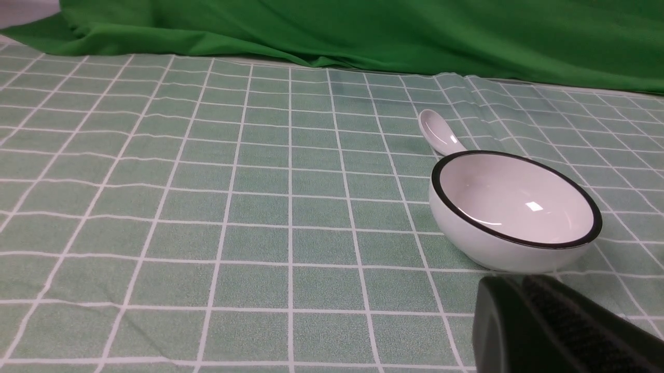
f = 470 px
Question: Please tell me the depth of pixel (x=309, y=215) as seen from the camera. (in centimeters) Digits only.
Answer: 35.8

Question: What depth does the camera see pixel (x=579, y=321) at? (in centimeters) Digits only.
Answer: 9.4

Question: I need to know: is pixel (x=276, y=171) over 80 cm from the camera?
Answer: no

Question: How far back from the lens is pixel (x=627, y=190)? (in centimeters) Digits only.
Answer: 43.7

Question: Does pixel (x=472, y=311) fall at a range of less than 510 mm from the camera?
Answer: yes

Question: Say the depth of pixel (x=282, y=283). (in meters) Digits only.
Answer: 0.301

